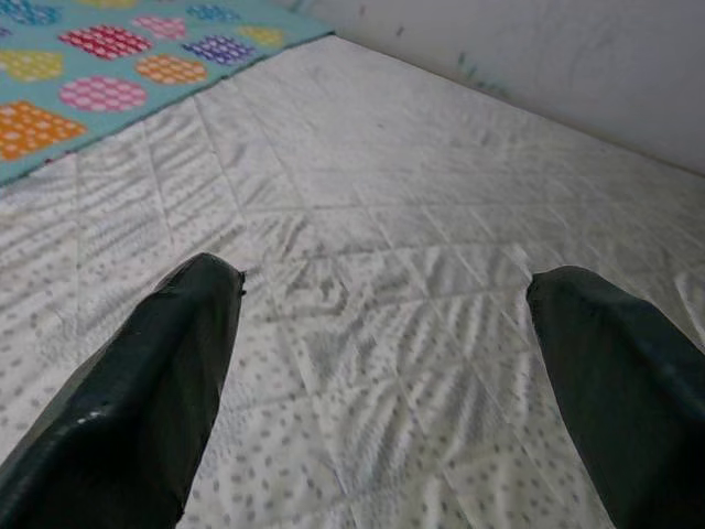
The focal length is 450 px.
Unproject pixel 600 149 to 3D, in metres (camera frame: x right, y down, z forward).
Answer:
(0.611, -0.279, 1.096)

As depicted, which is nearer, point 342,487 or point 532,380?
point 342,487

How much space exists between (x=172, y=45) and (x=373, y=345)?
32.21 inches

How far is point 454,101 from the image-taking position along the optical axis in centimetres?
109.6

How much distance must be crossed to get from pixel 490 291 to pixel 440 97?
656 mm

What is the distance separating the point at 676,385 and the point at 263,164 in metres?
0.69

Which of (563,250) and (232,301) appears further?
(563,250)

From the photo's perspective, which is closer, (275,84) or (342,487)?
(342,487)

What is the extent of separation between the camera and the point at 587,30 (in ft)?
3.50

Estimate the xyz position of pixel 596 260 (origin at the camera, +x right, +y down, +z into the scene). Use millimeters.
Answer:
(399, -3, 730)

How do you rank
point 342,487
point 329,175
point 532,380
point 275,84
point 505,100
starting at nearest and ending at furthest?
point 342,487 < point 532,380 < point 329,175 < point 275,84 < point 505,100

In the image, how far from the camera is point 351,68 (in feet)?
3.59

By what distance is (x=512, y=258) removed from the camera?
0.68 m

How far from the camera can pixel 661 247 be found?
32.16 inches

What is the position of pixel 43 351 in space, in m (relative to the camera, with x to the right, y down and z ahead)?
(-0.279, 0.080, 0.404)

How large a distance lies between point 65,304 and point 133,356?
460 millimetres

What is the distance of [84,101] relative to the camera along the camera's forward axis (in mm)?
721

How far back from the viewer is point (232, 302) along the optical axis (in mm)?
90

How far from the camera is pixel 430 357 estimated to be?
500mm

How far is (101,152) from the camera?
635 millimetres

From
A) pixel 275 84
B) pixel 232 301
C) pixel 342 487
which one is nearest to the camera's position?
pixel 232 301

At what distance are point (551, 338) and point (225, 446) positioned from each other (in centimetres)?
34.9

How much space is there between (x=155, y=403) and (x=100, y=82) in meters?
0.89
